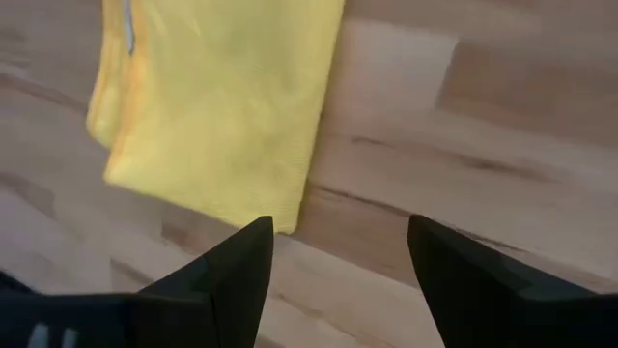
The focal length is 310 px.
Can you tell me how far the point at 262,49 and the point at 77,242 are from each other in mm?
260

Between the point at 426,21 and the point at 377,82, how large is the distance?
0.116 ft

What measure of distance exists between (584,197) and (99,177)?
320 mm

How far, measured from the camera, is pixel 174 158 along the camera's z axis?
0.189 metres

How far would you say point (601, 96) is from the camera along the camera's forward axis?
13.2 centimetres

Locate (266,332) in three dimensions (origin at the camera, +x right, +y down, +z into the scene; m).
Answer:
(-0.036, 0.117, 0.232)

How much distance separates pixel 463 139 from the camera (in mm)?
154

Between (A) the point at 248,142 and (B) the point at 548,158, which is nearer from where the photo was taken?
(B) the point at 548,158

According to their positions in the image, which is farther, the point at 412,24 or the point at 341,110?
the point at 341,110

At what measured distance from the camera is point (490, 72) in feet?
0.471

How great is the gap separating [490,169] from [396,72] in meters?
0.067

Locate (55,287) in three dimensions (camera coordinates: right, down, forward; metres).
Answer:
(-0.267, 0.115, 0.318)

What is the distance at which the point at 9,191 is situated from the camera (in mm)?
304

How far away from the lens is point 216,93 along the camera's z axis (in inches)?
7.03

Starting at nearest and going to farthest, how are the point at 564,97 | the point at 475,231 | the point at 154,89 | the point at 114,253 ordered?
the point at 564,97 < the point at 475,231 < the point at 154,89 < the point at 114,253

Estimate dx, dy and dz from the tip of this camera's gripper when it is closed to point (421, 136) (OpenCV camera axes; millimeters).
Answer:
(44, -38, 52)

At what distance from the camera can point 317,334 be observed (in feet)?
0.708

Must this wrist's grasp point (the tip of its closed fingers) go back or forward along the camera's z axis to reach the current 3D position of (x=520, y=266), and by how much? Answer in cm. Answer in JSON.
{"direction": "back", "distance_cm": 4.1}

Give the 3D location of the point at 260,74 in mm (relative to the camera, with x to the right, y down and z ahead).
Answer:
(-30, -54, 170)

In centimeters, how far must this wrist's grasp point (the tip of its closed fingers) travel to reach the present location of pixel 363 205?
7.4

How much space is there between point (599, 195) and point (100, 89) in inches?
11.43

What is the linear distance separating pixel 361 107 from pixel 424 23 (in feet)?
0.161

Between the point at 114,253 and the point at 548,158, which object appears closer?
the point at 548,158

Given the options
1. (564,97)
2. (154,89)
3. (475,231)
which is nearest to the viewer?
(564,97)

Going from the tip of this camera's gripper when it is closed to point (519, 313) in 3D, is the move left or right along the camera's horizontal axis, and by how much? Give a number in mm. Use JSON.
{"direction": "right", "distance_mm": 26}

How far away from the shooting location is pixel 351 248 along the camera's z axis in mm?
191

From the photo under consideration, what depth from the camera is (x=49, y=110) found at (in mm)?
254
